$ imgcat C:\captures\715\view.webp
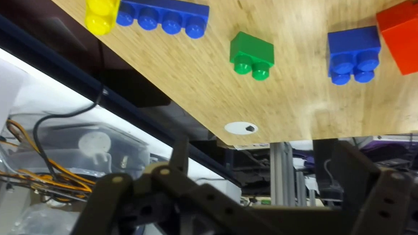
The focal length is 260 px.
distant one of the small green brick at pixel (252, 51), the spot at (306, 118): the spot at (306, 118)
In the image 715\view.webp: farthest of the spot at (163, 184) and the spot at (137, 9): the spot at (137, 9)
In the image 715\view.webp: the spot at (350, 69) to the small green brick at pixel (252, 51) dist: 144 millimetres
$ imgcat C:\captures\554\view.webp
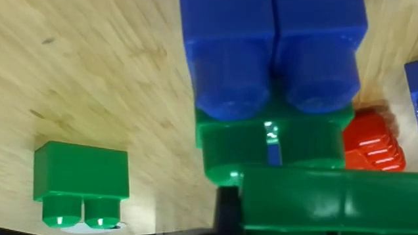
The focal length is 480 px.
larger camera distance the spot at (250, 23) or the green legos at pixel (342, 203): the spot at (250, 23)
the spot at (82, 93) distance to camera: 280 millimetres
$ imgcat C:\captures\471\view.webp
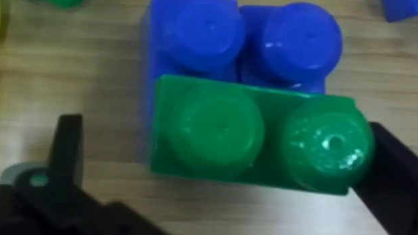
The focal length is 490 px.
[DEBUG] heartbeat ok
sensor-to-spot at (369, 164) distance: 148 millimetres
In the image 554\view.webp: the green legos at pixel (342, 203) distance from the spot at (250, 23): 65 millimetres
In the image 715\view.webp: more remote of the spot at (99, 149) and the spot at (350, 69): the spot at (99, 149)
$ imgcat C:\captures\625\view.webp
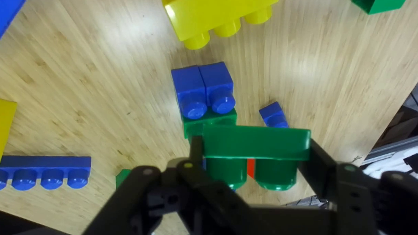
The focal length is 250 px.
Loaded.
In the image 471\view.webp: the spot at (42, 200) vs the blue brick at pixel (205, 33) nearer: the spot at (42, 200)
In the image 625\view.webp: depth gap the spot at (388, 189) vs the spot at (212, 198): 22 millimetres
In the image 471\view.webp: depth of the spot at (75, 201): 105 millimetres
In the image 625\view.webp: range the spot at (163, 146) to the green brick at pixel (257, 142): 280 millimetres
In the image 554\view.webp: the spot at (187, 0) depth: 164 millimetres
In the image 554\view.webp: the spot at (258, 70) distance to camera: 161 millimetres
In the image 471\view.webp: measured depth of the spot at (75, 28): 201 millimetres
